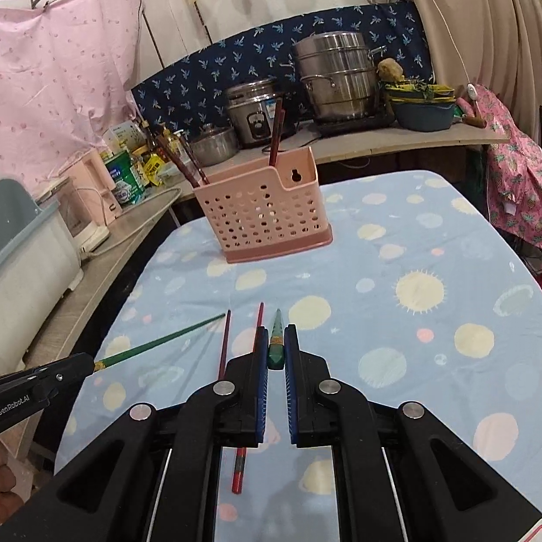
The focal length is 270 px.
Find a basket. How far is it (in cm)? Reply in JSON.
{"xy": [262, 211], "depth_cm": 39.3}
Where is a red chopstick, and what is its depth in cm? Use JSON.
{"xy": [240, 460], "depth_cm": 20.3}
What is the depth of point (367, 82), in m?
0.708
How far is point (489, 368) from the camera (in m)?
0.188
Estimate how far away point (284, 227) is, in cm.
40.9
